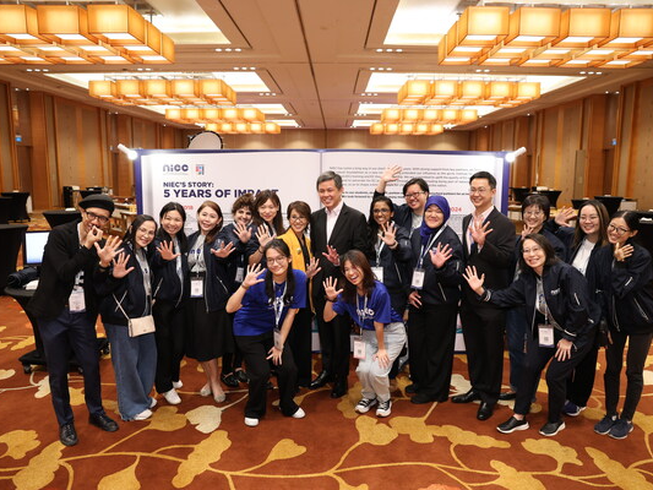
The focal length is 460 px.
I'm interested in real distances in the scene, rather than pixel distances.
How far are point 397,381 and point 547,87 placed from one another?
1393cm

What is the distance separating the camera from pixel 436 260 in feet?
10.2

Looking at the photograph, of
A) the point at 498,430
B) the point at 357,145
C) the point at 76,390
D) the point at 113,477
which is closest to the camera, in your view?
the point at 113,477

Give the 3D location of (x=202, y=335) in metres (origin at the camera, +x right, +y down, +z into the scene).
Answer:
(-0.90, 0.65, 3.38)

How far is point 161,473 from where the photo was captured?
2.61 metres

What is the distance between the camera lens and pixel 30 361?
4.01 m

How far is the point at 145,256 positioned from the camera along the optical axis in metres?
3.19

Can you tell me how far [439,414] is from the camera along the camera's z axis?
10.8ft

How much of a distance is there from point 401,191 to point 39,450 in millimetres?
3351

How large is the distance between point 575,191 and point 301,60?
1084 cm

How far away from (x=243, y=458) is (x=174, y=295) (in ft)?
3.97

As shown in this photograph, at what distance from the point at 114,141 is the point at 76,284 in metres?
19.6

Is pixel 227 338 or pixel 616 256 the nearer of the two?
pixel 616 256

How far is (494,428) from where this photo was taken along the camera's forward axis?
10.1 feet

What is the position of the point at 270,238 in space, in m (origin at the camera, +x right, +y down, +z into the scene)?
(-0.43, -0.05, 3.52)

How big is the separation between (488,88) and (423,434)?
1023 cm

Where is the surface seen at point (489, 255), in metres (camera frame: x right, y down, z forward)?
(1.09, 0.07, 3.07)

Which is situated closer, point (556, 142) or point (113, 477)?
point (113, 477)

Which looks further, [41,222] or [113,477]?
[41,222]

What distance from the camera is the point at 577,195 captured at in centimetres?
1570

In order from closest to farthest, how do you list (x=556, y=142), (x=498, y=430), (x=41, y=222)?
(x=498, y=430), (x=41, y=222), (x=556, y=142)

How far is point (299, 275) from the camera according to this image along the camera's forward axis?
10.7ft

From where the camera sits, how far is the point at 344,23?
25.7 feet
